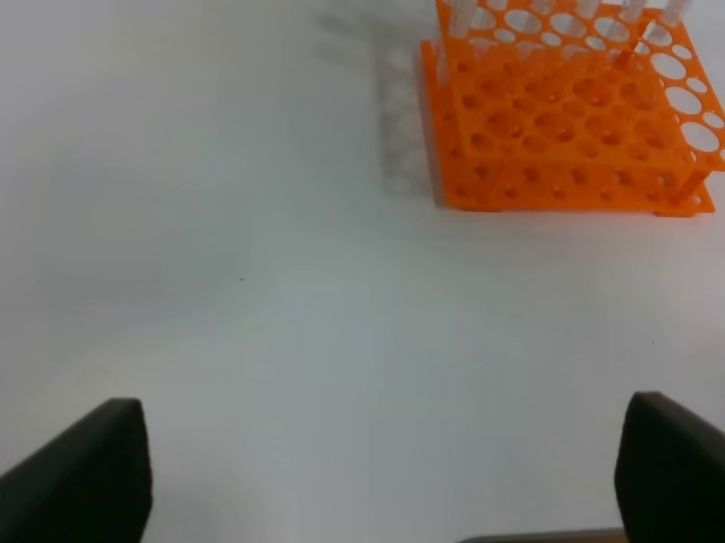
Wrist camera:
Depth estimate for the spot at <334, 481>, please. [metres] 0.370
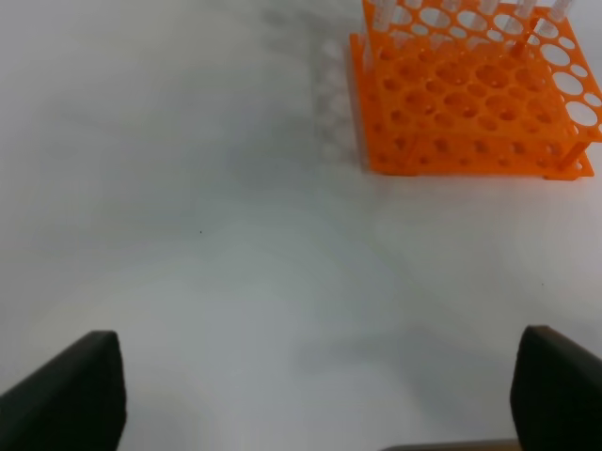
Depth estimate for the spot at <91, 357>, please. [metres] 0.106
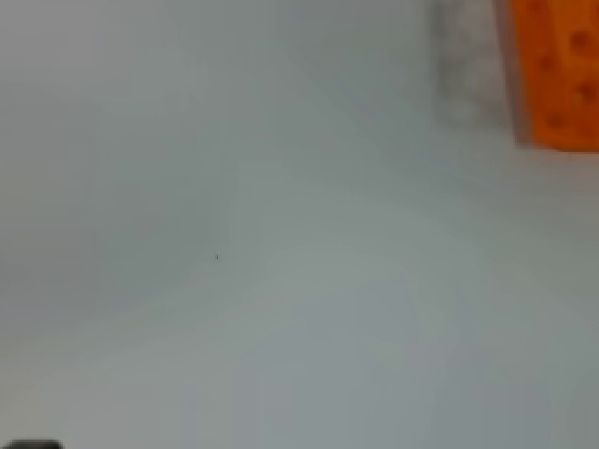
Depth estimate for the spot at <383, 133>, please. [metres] 0.480
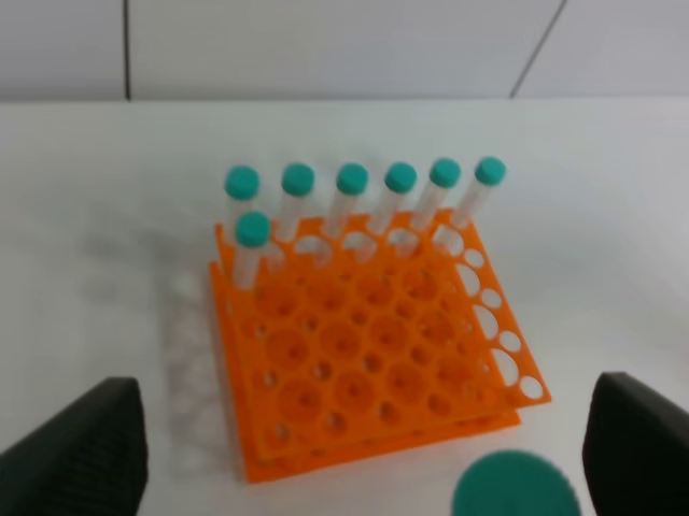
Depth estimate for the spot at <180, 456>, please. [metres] 0.422
